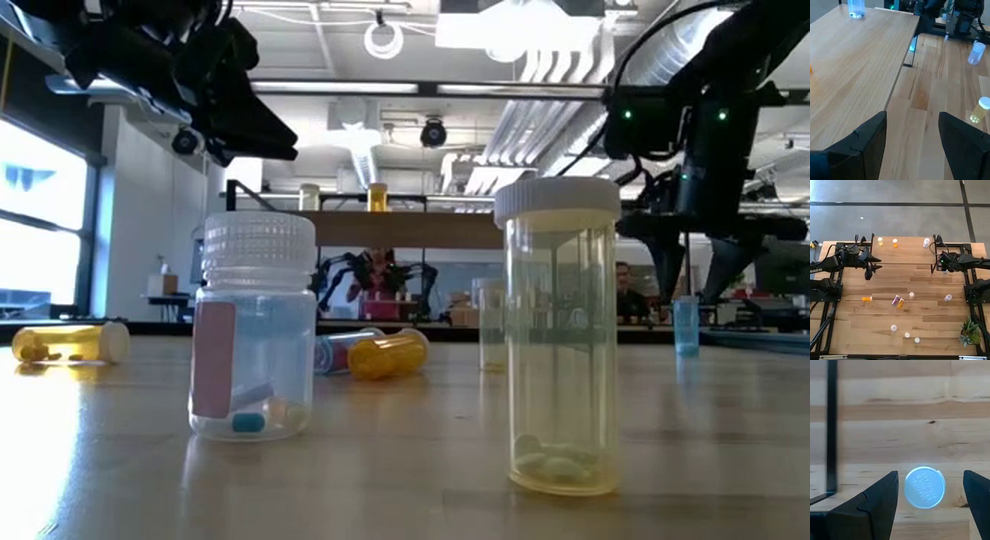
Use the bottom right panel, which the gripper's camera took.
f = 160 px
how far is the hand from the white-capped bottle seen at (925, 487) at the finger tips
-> 0.010 m
